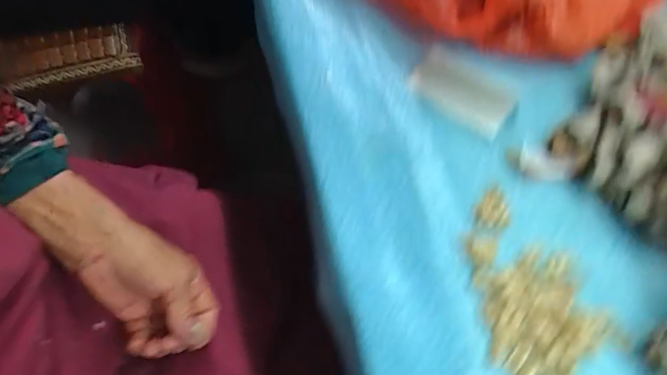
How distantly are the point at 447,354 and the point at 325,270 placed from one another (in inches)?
3.65

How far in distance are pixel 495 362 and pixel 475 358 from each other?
1.2 cm

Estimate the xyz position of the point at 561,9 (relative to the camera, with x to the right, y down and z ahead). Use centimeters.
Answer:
(18.4, -14.4, 39.0)

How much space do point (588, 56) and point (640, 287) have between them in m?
0.184

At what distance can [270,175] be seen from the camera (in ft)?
3.388

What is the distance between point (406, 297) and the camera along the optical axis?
0.312 m

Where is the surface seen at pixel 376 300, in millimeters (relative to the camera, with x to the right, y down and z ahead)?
(28, 73, 309)

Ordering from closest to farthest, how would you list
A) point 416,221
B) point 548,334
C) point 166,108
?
point 548,334
point 416,221
point 166,108

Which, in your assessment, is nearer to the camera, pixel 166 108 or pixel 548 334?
pixel 548 334

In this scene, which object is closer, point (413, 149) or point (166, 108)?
point (413, 149)

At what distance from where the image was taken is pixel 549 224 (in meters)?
0.337

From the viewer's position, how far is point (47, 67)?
25.61 inches

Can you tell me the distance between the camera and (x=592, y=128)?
14.06 inches

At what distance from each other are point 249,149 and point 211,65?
7.64 inches

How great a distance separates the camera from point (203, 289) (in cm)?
42.2

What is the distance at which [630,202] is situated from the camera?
33.4 centimetres

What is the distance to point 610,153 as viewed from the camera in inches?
13.60

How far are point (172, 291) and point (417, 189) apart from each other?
0.201 metres

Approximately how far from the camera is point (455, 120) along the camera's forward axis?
0.366 m

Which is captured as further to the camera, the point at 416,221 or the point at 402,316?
the point at 416,221

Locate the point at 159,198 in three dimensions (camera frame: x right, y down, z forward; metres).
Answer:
(-0.181, 0.012, 0.499)

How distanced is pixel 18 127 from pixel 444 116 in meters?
0.317

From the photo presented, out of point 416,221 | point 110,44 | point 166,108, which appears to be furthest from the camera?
point 166,108
